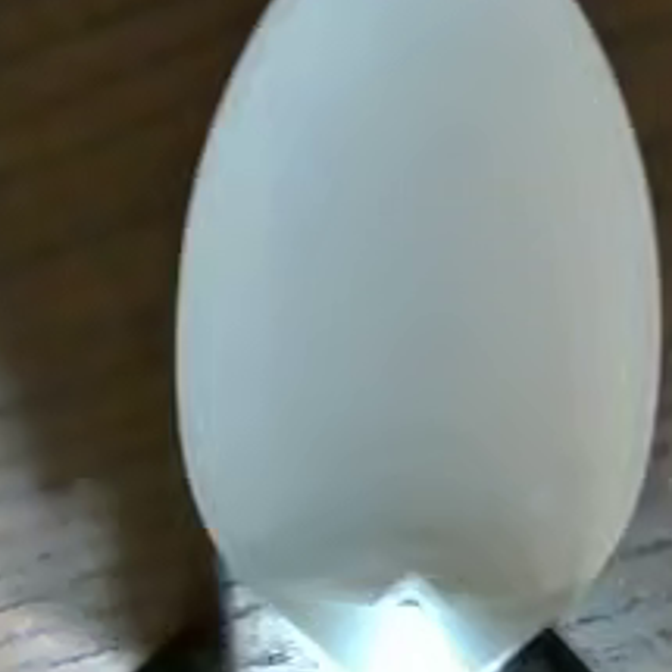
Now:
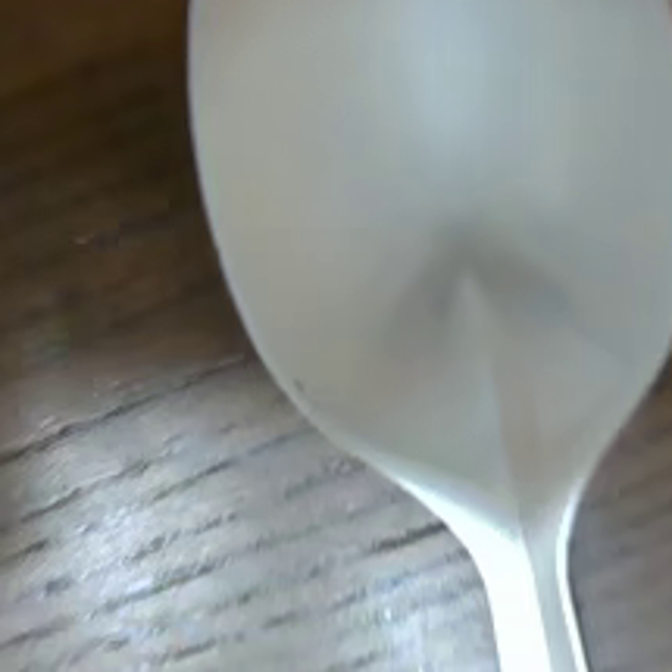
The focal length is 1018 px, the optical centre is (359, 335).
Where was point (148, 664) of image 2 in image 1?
out of view
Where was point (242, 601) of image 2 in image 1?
out of view
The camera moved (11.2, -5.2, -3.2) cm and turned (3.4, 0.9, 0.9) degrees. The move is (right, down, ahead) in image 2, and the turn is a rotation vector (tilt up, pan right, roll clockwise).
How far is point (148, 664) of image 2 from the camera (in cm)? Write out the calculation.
In image 1: out of view, so can't triangulate
Depth ≈ 10.5 cm
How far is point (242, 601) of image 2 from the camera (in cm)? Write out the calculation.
In image 1: out of view, so can't triangulate
Depth ≈ 10.2 cm
